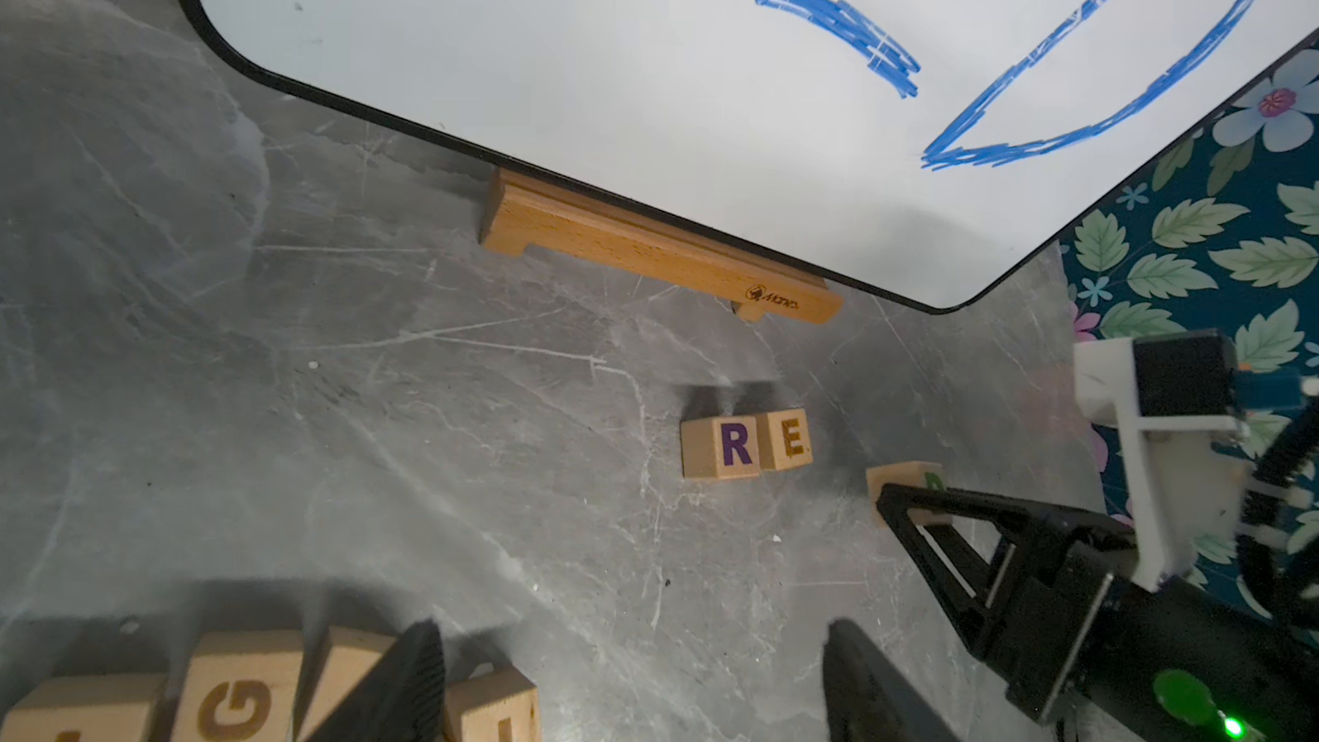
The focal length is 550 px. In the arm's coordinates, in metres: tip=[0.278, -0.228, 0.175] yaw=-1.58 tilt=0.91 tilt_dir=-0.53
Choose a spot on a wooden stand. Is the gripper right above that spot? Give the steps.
Wooden stand: at (545, 215)
Going straight down, the gripper lands at: (430, 568)
Offset right in the image ≈ 0.016 m
Offset up in the image ≈ 0.125 m
Image right, in the arm's axes = (cos(yaw), sin(yaw)) = (cos(-1.58), sin(-1.58)) = (-0.009, -1.000)
Image up, in the arm's axes = (-sin(yaw), cos(yaw)) = (1.000, -0.009)
Move = offset right * image right + offset up * image up = 0.016 * (-0.009, -1.000) + 0.125 * (1.000, -0.009) = (0.125, -0.017) m
Goal = tip + move = (0.278, -0.228) + (0.125, -0.017) = (0.403, -0.245) m
Distance to move = sqrt(0.125^2 + (-0.017)^2) = 0.126 m
Lined up (within 0.02 m)? 0.126 >= 0.02, so no
